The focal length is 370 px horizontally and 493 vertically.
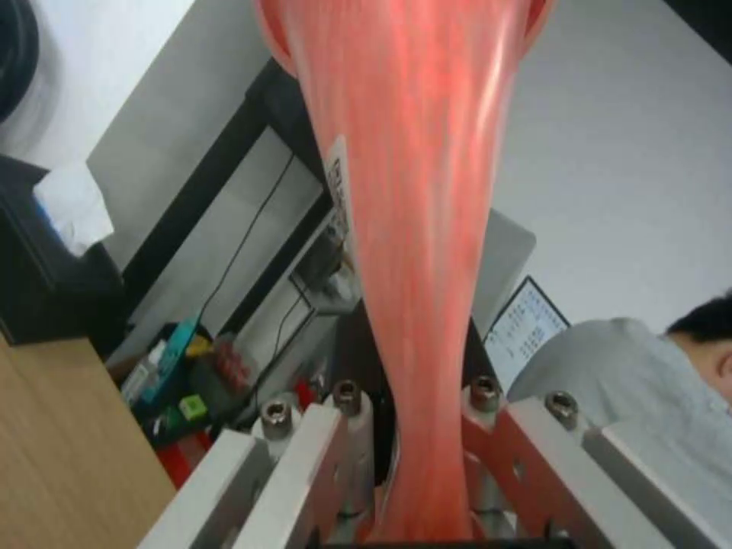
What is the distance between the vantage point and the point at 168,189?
0.784 meters

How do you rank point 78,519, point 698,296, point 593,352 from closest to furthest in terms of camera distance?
1. point 78,519
2. point 593,352
3. point 698,296

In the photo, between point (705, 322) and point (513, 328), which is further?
point (513, 328)

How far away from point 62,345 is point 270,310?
41.04 inches

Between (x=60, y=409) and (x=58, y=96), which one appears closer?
(x=60, y=409)

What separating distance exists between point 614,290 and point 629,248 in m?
0.208

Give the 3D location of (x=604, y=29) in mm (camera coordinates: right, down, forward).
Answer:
(1489, -1177, 2286)

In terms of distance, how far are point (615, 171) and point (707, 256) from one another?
0.602 metres

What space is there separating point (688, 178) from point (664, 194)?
0.445 ft

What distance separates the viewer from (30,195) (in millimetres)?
526

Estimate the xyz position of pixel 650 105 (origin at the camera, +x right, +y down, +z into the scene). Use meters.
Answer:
(1.700, -0.776, 2.184)

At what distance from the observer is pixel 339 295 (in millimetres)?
2132

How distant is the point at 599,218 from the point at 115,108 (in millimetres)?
2457

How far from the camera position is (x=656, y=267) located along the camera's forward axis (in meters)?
2.130

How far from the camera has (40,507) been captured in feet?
1.341

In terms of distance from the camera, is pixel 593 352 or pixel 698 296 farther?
pixel 698 296

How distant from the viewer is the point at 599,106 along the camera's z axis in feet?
7.407

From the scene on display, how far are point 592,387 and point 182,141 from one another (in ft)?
2.950

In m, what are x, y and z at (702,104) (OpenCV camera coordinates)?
(1.951, -0.757, 2.112)

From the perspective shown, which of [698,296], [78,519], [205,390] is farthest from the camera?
[698,296]

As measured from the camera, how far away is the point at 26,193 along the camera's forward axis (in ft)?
1.714

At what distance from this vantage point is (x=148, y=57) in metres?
0.597

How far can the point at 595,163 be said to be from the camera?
2246mm
